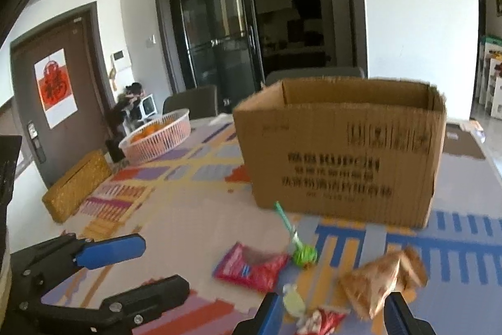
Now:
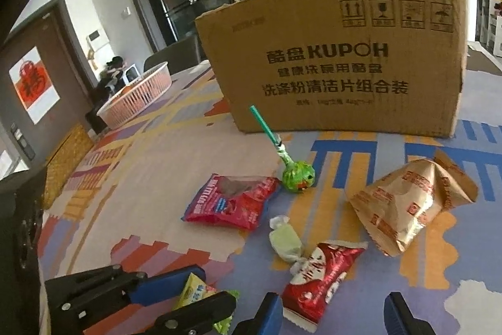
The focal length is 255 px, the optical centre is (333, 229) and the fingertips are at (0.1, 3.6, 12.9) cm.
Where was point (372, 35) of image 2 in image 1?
[368, 152]
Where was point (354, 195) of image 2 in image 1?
[344, 274]
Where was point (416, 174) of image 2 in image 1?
[386, 266]
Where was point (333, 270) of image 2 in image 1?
[326, 326]
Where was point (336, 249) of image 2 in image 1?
[329, 313]
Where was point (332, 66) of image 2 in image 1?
[336, 171]
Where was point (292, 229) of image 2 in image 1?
[298, 295]
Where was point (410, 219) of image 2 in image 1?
[379, 296]
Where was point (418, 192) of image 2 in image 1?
[386, 279]
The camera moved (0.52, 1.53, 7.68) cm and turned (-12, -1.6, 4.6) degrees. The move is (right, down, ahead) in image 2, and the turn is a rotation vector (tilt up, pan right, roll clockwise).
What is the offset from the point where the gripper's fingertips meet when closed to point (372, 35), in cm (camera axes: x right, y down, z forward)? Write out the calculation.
Match in image 1: (368, 152)
Lens distortion: too large to triangulate
Depth by eye ≈ 14.7 cm
Right of the camera ≈ 2.9 cm
Down from the camera ≈ -14.4 cm
From the fingertips = (right, down, depth) − fingertips = (2.9, -14.4, 14.7) − (0.1, 3.6, 12.9) = (2.8, -18.0, 1.8) cm
Would closing now pinch that exact spot? no
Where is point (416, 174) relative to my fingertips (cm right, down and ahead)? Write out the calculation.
Match in image 1: (386, 266)
Lens distortion: too large to triangulate
Depth by eye ≈ 14.4 cm
Right of the camera ≈ 5.0 cm
Down from the camera ≈ -3.3 cm
From the fingertips = (right, down, depth) − fingertips = (5.0, -3.3, 14.4) − (0.1, 3.6, 12.9) = (4.9, -6.9, 1.5) cm
Would closing now pinch that exact spot? no
